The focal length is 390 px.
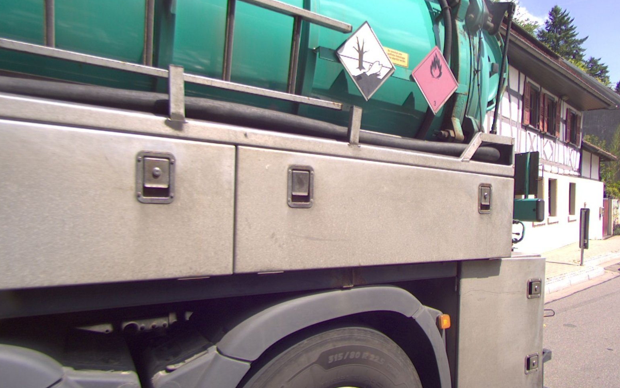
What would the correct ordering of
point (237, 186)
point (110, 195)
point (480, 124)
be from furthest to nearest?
1. point (480, 124)
2. point (237, 186)
3. point (110, 195)

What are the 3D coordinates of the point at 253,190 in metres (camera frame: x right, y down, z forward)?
(-0.17, -0.01, 1.20)

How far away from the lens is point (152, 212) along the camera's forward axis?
4.19 ft

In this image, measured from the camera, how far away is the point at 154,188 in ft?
4.27

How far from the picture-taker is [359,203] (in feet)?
5.13

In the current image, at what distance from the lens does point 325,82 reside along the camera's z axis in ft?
5.78

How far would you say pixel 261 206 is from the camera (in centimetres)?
120

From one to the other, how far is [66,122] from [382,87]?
4.53ft

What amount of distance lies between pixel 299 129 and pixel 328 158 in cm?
14

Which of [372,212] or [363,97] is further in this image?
[363,97]

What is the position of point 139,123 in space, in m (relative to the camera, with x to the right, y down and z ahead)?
(-0.43, -0.17, 1.03)

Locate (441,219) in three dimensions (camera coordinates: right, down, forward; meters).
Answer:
(0.59, 0.11, 1.75)

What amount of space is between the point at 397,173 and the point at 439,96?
2.79ft

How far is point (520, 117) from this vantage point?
8.09 ft

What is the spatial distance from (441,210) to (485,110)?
0.96m

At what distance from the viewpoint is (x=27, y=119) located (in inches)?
44.9

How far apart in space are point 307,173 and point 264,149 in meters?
0.31

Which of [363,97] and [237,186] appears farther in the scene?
[363,97]

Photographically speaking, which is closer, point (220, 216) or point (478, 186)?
point (220, 216)

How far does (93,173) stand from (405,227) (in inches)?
43.5

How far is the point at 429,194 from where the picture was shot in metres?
1.59

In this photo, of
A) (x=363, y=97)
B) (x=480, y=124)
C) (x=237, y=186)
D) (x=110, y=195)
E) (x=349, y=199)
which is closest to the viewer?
(x=110, y=195)

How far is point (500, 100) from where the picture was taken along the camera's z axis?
8.01ft
